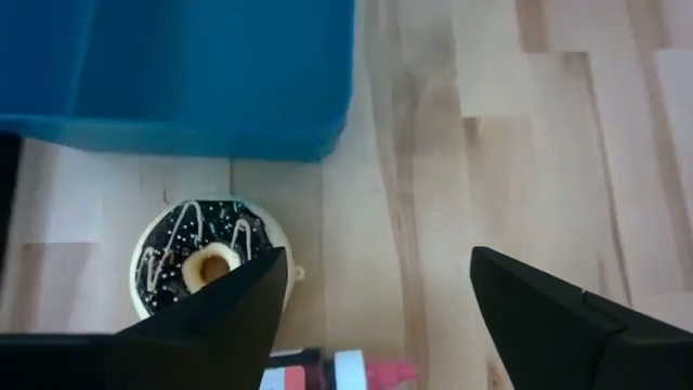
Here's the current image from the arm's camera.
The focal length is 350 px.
[request] what's the real distance the surface at (80, 102) to the surface at (57, 312)
[cm] Leave out the unit.
[reply] 12.4
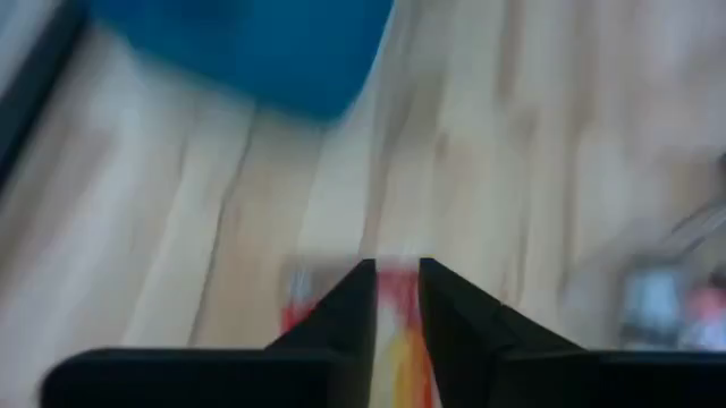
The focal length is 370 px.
[request] what's the real distance the surface at (682, 20) to the surface at (436, 50)
[cm] Leave out the unit.
[reply] 28.8
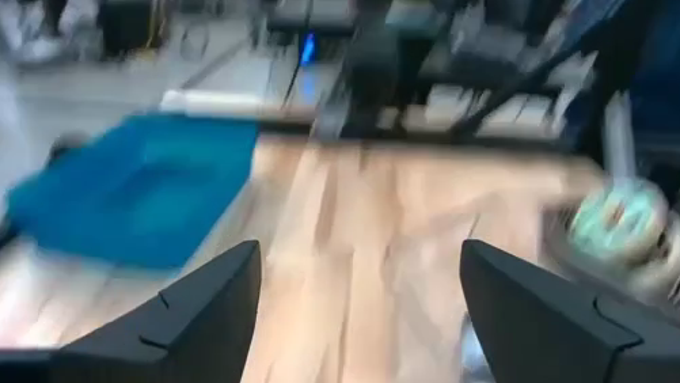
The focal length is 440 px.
[request] what's the real distance the surface at (544, 78) to the surface at (546, 235)
[cm] Leave out the unit.
[reply] 29.9
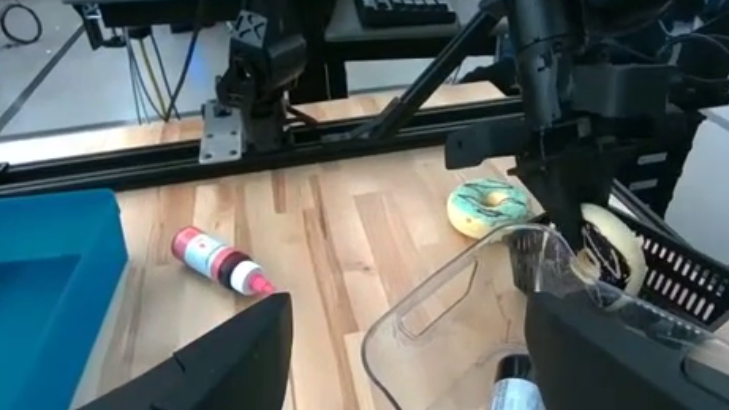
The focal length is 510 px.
[request] what's the real distance the surface at (707, 353) to the surface at (177, 333)
[cm] Leave out the unit.
[reply] 38.9
